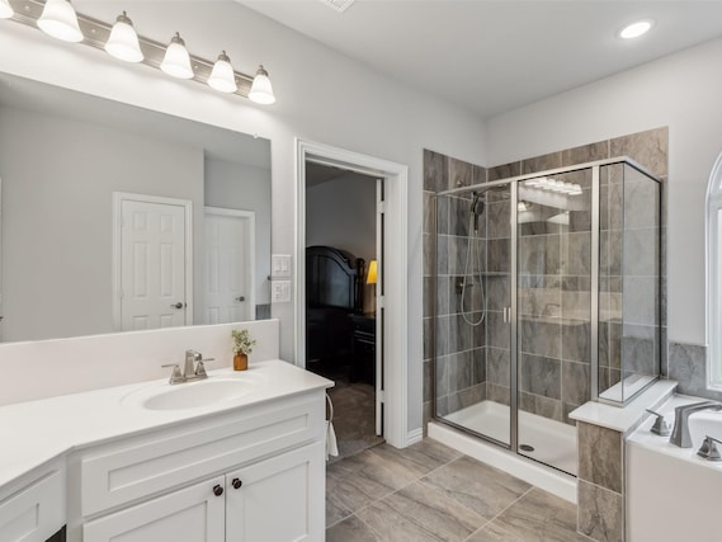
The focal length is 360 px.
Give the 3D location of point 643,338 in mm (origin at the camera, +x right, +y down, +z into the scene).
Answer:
(1845, 439, 2348)

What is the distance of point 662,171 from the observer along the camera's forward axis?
244cm

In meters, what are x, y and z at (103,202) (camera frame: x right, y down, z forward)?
(-1.10, -0.29, 1.56)

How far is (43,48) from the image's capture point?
4.79ft

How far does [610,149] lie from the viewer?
267 cm

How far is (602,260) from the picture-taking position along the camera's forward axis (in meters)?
2.18

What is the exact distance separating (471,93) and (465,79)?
0.79ft

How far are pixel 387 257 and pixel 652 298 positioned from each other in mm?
1819

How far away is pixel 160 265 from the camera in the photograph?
1.70m

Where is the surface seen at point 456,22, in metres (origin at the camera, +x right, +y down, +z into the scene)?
(0.55, -1.44, 2.10)

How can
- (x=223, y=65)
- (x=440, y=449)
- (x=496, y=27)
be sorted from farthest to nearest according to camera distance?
1. (x=440, y=449)
2. (x=496, y=27)
3. (x=223, y=65)

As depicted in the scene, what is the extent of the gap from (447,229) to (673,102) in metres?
1.68

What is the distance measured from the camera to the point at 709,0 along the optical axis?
1.91 m

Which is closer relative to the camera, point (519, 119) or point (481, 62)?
point (481, 62)

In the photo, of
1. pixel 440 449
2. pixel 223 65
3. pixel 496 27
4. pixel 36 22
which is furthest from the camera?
pixel 440 449

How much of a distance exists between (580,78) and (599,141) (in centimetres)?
49

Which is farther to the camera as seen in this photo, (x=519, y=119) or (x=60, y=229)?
(x=519, y=119)

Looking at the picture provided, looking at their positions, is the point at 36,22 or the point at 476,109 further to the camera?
the point at 476,109

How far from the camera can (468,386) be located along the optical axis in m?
3.14

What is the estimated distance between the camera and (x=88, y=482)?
1.07 metres

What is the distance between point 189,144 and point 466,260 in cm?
226

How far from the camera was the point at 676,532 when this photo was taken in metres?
1.62

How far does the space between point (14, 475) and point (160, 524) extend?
0.49 metres
